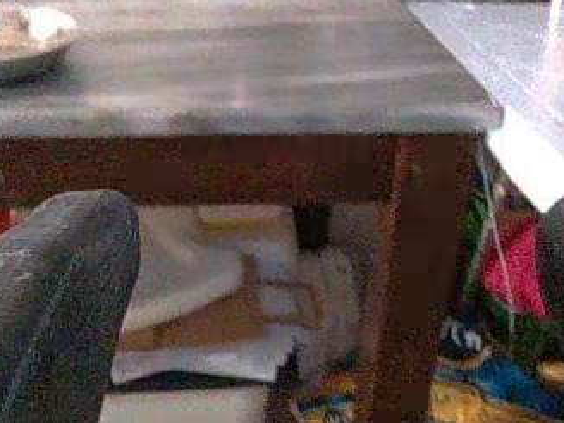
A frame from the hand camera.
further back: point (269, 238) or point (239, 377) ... Point (269, 238).
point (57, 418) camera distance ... 73 mm.
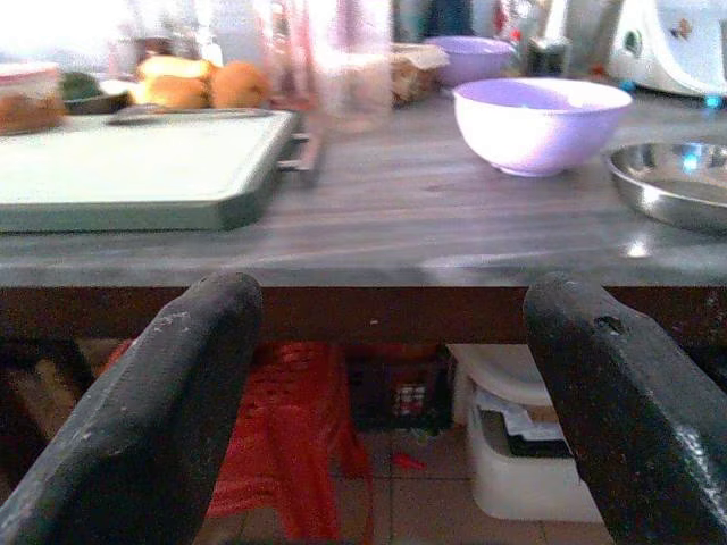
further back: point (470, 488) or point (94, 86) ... Point (470, 488).
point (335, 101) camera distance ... 515 mm.
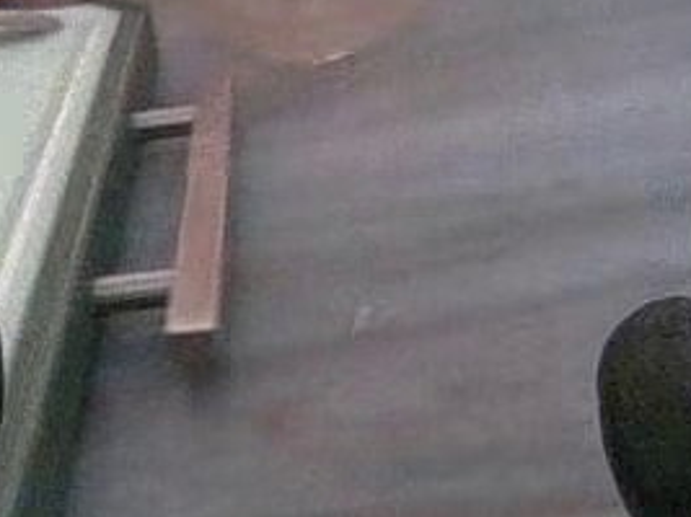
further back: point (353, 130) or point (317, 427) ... Point (353, 130).
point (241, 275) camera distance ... 266 mm.
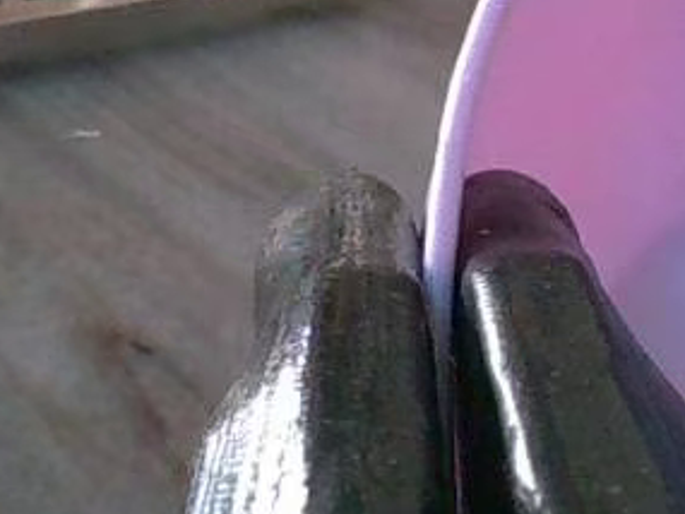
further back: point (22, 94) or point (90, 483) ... Point (22, 94).
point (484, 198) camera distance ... 85 mm.
